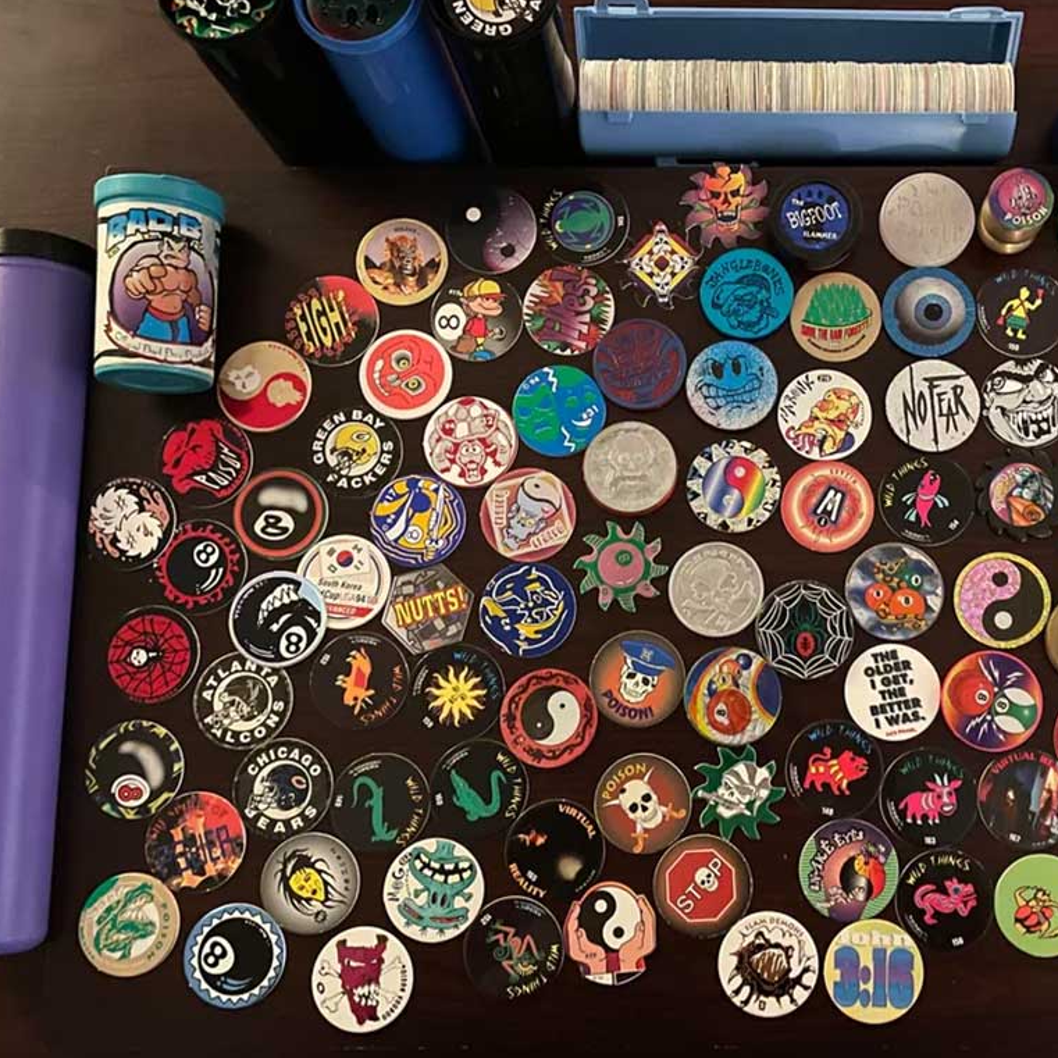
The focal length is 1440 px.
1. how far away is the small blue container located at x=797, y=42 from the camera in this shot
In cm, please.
58.9 centimetres
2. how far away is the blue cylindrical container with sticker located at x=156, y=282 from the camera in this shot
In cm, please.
54.1 centimetres
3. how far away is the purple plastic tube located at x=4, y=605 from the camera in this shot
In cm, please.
54.1 centimetres
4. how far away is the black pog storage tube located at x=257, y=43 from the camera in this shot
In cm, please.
52.0 centimetres
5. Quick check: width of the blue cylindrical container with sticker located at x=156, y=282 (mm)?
46 millimetres
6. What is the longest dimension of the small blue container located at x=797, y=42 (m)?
0.174 metres
